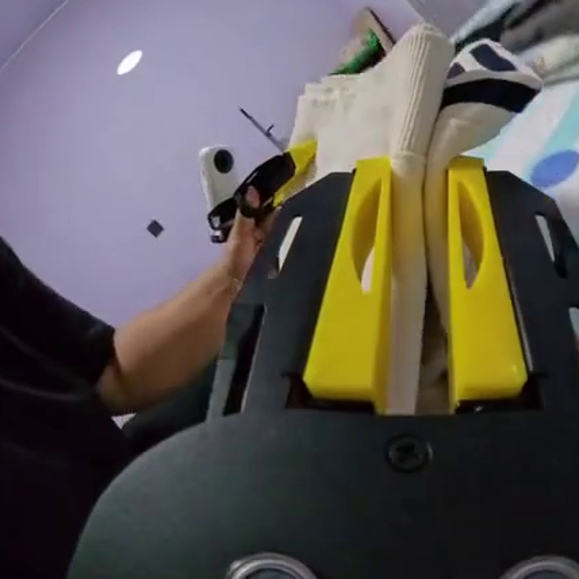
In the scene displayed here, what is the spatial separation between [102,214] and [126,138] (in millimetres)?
632

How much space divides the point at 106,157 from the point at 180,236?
2.857 ft

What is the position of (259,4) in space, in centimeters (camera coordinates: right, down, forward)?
(-39.0, -219.2, 254.2)

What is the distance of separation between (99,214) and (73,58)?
1.285m

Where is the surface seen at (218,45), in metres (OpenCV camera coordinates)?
(-0.675, -1.829, 2.648)

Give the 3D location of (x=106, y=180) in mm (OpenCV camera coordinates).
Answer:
(-1519, -756, 2958)

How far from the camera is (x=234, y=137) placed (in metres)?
2.864

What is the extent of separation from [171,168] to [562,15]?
2.978m

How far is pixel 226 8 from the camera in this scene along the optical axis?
2.554 metres

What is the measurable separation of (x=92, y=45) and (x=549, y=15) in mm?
3445

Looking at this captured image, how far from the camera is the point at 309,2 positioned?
2.525 m

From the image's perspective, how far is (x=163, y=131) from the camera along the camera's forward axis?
285.1cm

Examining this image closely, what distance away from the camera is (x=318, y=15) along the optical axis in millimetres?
2559

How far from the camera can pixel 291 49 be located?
2651 millimetres

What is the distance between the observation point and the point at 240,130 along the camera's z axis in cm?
284.3

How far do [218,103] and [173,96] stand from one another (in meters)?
0.372

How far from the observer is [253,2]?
2536 mm

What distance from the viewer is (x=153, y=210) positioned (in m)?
3.026
